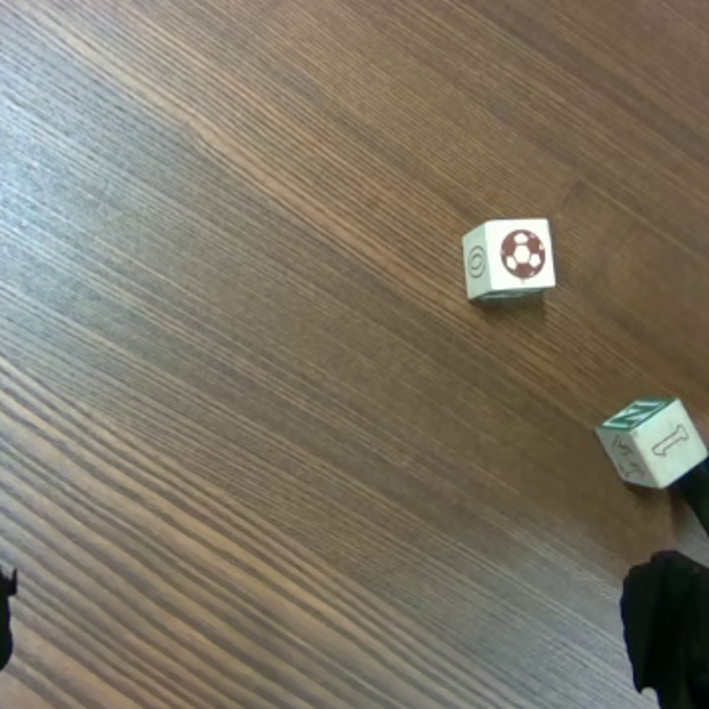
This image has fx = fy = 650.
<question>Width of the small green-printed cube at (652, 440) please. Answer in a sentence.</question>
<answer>I'd say 0.039 meters.</answer>
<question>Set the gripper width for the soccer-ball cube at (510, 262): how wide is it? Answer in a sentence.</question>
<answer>I'd estimate 0.037 meters.</answer>
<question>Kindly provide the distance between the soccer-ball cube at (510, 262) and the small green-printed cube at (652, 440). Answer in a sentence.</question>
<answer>My estimate is 0.101 meters.</answer>
